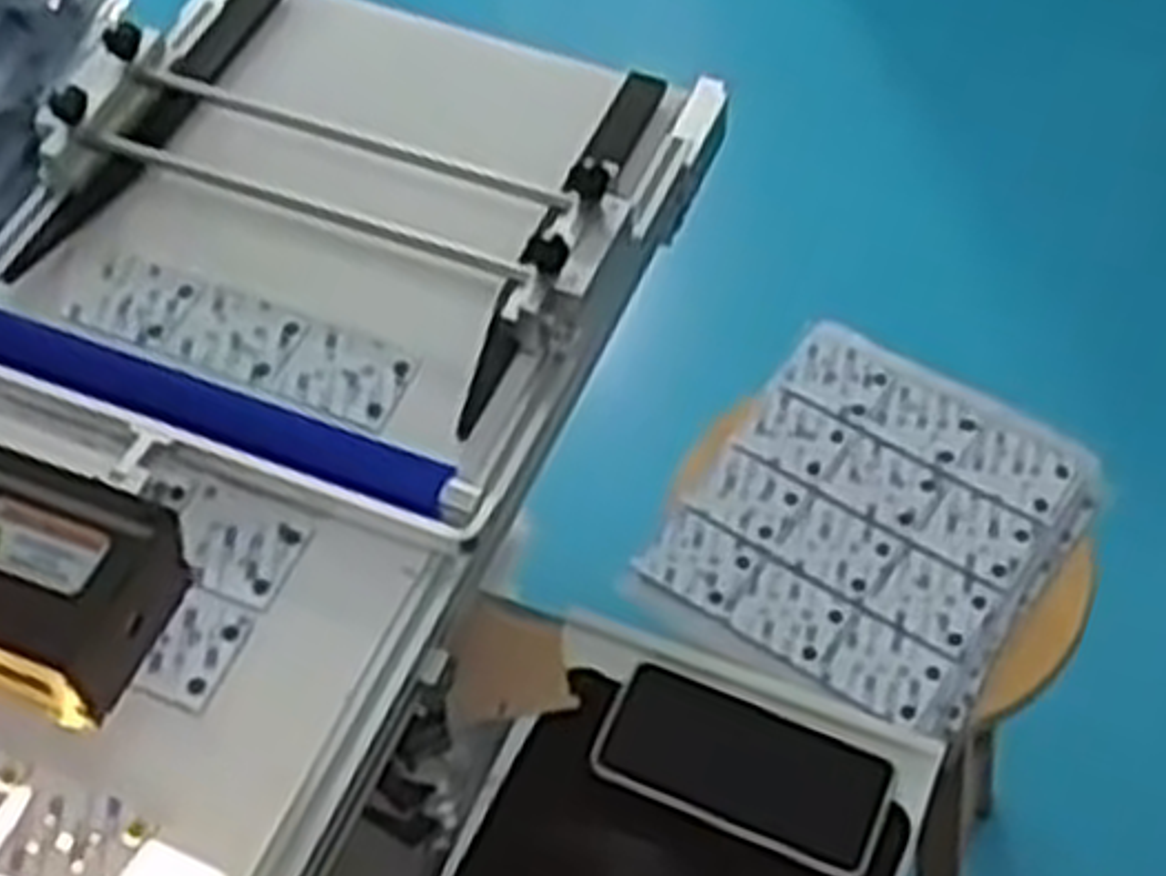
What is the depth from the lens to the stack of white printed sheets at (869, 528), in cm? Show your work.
Edge pixels: (722, 448), (1018, 622)
Physical span parallel to the image plane ~ 22.8 cm
Span in the image = sqrt((1018 - 722)**2 + (622 - 448)**2) = 343 px
Focal length ~ 1760 px
Distance from the camera = focal length * physical span / span in the image = 1760 * 22.8 / 343 = 117.0 cm
